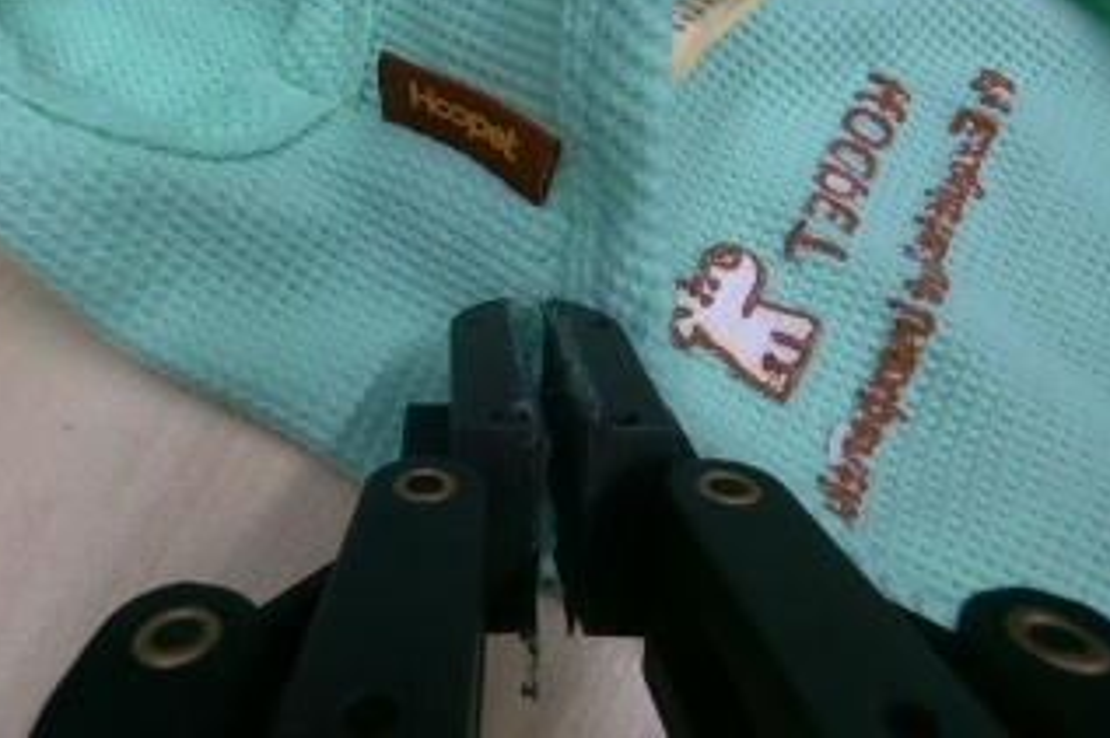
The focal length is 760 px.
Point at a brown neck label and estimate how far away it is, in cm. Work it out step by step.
Location: (439, 106)
Opposite edges: (379, 72), (552, 172)
Size in pixels = √((552 - 379)² + (172 - 72)²) = 200 px
True size ≈ 2.8 cm
Distance = focal length · true size / size in pixels = 760 · 2.8 / 200 = 10.6 cm
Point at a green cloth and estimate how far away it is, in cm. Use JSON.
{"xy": [103, 61], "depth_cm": 10.5}
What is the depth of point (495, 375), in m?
0.081
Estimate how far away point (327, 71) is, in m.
0.107
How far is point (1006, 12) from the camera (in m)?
0.132
